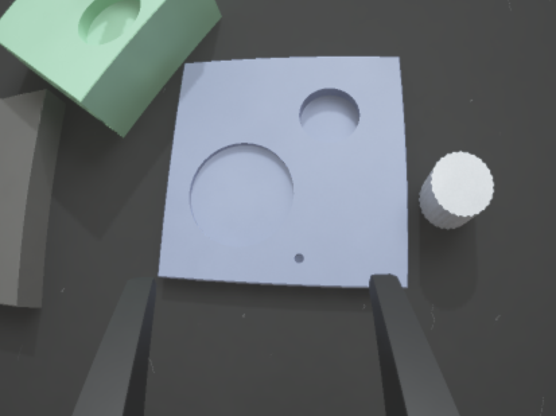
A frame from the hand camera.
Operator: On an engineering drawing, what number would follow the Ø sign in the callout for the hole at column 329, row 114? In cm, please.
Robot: 2.9 cm
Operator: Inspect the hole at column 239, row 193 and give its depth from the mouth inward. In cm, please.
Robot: 0.3 cm
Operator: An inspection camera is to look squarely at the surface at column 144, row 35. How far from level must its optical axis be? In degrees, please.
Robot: 1°
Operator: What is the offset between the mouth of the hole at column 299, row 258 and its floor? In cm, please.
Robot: 0.3 cm
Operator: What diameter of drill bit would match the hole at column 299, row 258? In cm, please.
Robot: 0.4 cm
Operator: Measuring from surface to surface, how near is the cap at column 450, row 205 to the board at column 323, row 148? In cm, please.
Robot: 0.7 cm
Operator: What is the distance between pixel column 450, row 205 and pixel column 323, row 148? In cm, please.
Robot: 6.4 cm
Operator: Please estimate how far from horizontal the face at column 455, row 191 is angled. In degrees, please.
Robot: 0°
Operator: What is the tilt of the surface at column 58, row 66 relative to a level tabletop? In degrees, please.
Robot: 0°
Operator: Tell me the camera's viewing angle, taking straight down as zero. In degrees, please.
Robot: 15°
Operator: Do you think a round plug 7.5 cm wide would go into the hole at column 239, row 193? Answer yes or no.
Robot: no
